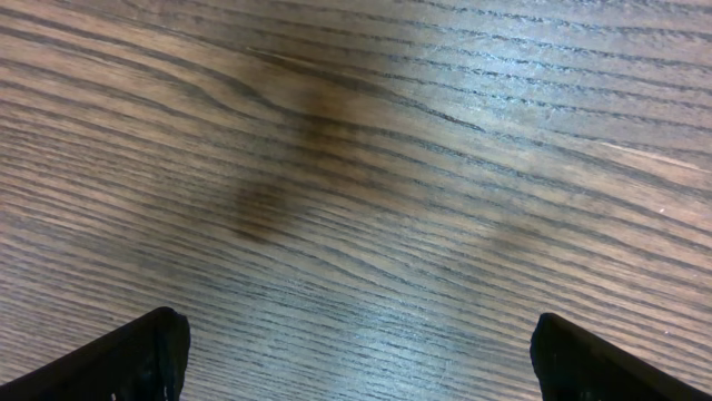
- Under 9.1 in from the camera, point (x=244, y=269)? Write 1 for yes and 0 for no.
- 1
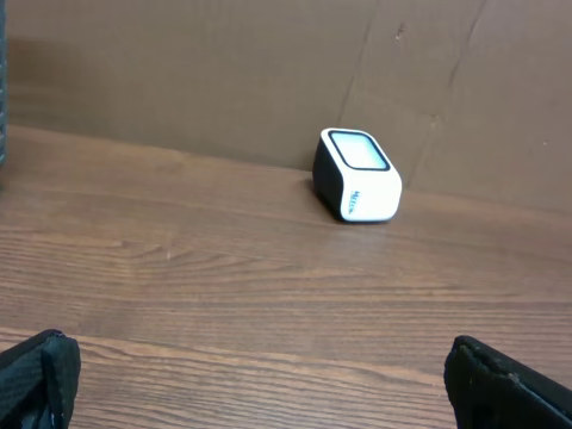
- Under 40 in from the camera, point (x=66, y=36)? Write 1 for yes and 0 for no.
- 1
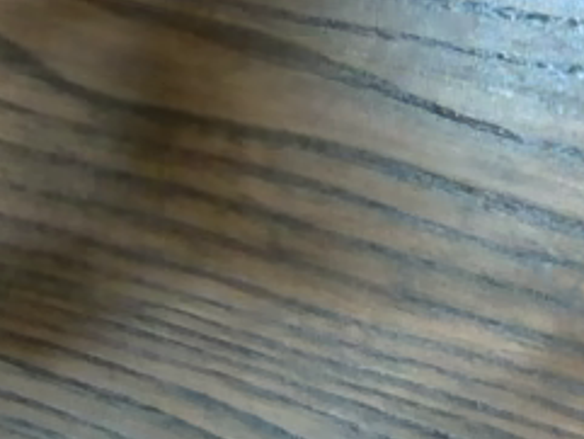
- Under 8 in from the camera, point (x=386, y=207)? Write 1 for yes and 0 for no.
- 1
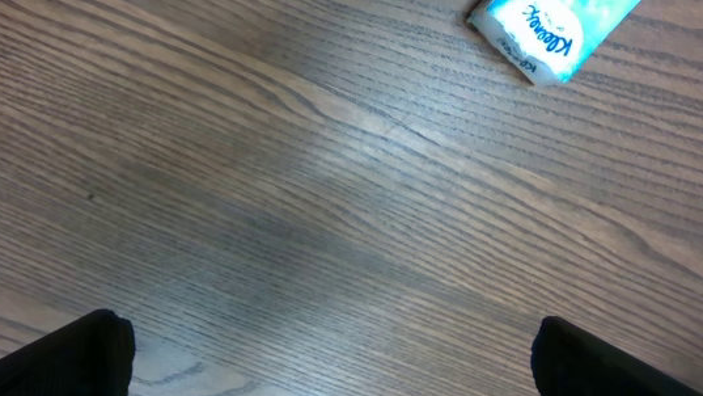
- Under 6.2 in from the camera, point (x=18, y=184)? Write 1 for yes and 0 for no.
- 0
